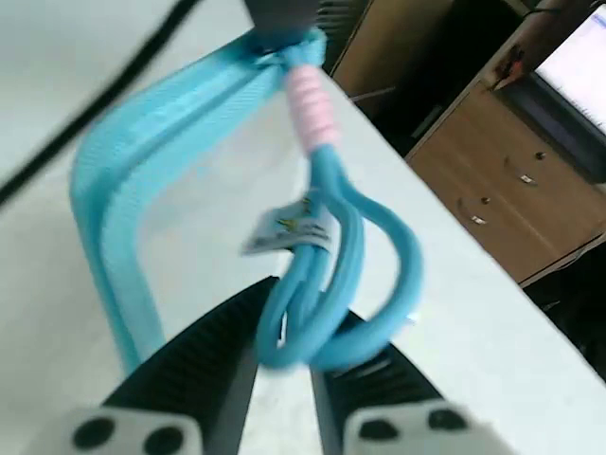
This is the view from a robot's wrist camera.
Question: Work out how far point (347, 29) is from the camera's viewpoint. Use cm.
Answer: About 116.9cm.

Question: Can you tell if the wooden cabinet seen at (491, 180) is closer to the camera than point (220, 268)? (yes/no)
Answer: no

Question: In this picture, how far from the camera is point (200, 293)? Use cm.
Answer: 31.4cm from the camera.

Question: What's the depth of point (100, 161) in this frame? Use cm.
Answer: 11.9cm or so.

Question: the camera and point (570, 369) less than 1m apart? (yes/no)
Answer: yes

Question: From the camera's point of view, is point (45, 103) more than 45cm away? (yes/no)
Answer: no

